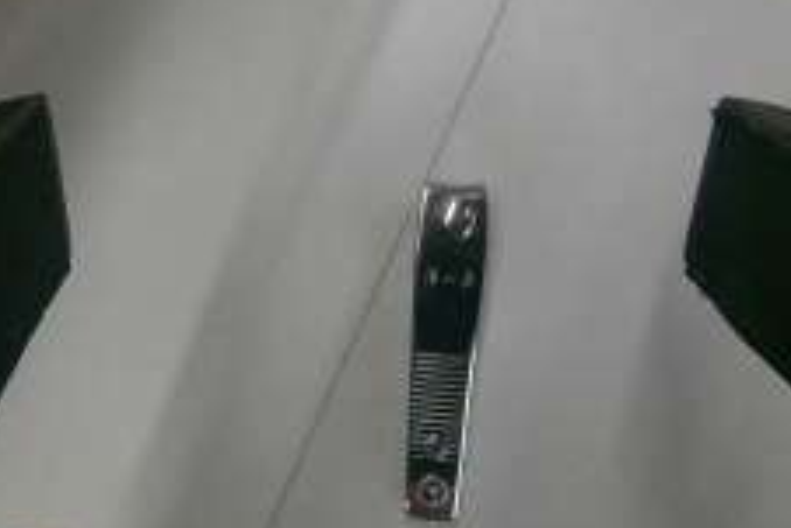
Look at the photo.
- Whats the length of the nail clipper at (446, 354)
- About 2.3 inches.
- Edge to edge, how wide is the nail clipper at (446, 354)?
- About 0.4 inches.
